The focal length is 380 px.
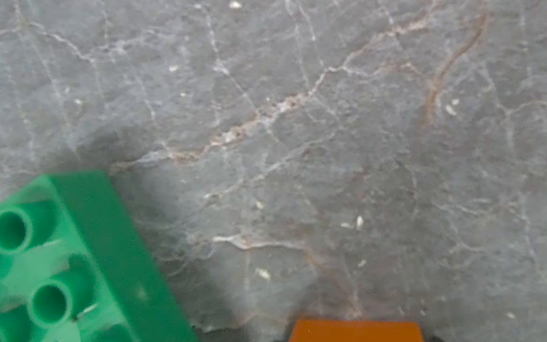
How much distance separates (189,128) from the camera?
10.8 centimetres

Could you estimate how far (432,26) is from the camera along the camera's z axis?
9.0 cm

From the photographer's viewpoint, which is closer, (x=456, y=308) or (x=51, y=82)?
(x=456, y=308)

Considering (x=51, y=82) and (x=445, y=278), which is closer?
(x=445, y=278)

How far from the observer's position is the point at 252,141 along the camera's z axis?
0.104 m

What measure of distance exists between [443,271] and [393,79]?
0.048 metres

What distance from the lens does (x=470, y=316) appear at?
9.2 centimetres

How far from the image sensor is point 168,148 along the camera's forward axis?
109 mm

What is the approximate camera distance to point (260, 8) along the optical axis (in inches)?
3.99

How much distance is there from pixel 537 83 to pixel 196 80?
0.089 m

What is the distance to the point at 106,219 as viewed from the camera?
0.104 metres

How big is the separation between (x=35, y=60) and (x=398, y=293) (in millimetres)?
113

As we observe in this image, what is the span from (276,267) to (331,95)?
44 millimetres

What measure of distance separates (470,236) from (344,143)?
0.040m

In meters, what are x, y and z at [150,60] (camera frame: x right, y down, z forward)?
(-0.031, -0.028, 0.109)

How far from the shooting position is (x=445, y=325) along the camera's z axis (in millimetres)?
94

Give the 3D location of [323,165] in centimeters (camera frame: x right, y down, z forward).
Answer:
(1.4, -0.1, 9.9)

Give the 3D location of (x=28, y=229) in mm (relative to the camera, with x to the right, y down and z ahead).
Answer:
(-48, 10, 91)

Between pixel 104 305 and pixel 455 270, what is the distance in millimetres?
81

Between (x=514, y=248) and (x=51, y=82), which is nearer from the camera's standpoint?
(x=514, y=248)

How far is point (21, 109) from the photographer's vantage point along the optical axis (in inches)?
4.67
